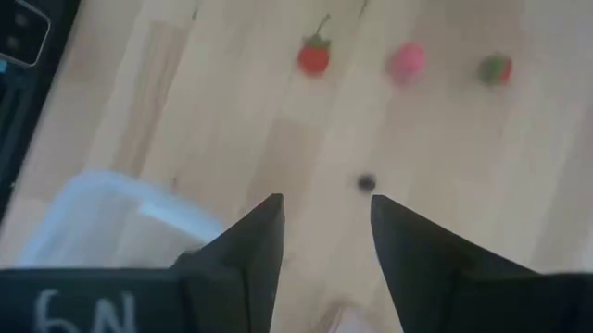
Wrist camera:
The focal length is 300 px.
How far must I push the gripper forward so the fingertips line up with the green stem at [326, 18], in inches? 8 in
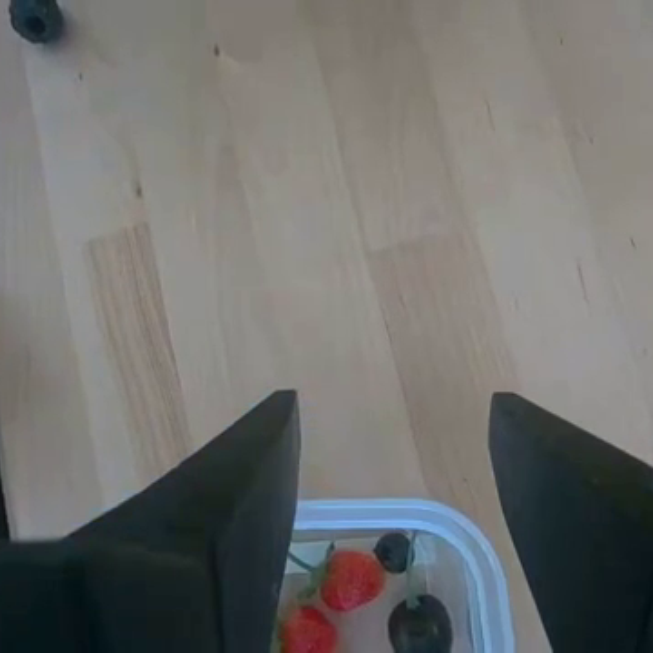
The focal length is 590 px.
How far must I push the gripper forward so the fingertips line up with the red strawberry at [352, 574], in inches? 3 in
